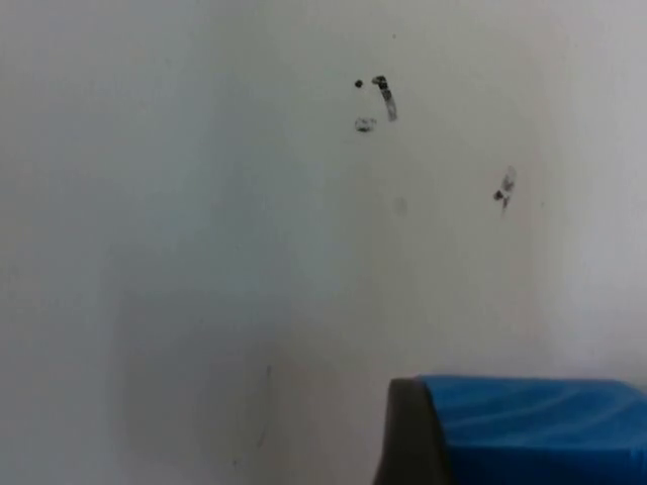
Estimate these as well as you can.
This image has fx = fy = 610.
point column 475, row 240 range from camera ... 15.0 cm
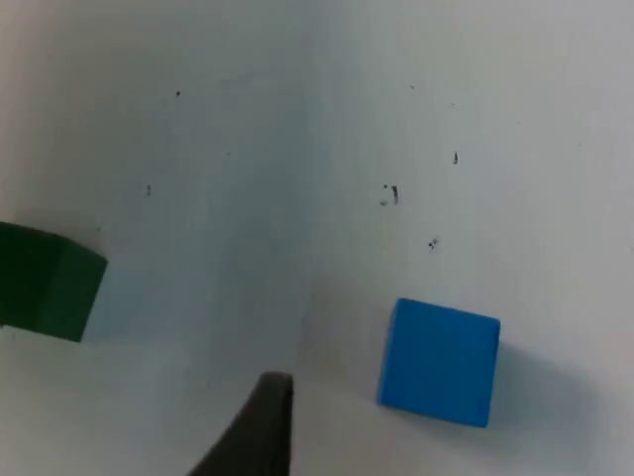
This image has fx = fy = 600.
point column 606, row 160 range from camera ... 35.0 cm
